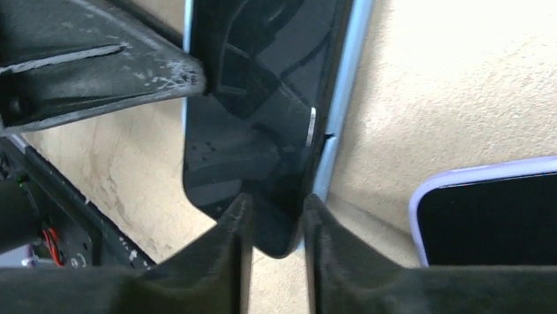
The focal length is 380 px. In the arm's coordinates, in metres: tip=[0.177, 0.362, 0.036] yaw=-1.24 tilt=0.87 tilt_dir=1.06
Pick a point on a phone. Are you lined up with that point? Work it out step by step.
Phone: pixel (546, 210)
Going straight down, the gripper lands at: (284, 198)
Offset right in the picture ≈ 0.085 m
Offset up in the picture ≈ 0.013 m (as if seen from straight overhead; perspective puts the point's pixel below the landing spot)
Picture right, in the arm's axes = (cos(yaw), sin(yaw)) = (cos(-1.24), sin(-1.24)) = (0.325, -0.946)
Picture up, in the arm's axes = (-sin(yaw), cos(yaw)) = (0.946, 0.325)
Move = offset right × picture right + offset up × picture up = 0.085 × (0.325, -0.946) + 0.013 × (0.946, 0.325) = (0.040, -0.076) m
New position = tip + move = (0.177, 0.362) + (0.040, -0.076) = (0.217, 0.286) m
Distance to move = √(0.040² + (-0.076)²) = 0.086 m
Lined up (within 0.02 m)? 0.086 ≥ 0.02, so no
